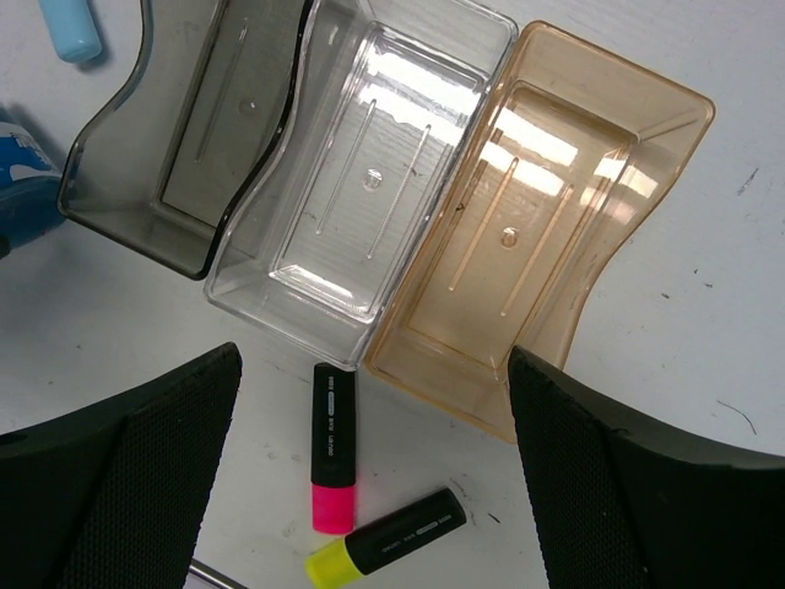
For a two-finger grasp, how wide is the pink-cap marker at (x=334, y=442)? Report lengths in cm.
2.6cm
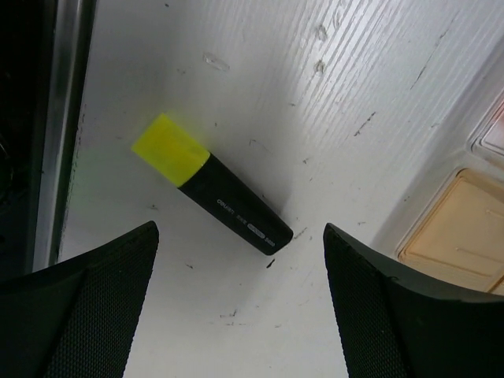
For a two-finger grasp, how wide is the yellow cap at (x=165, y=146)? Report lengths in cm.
3.2cm
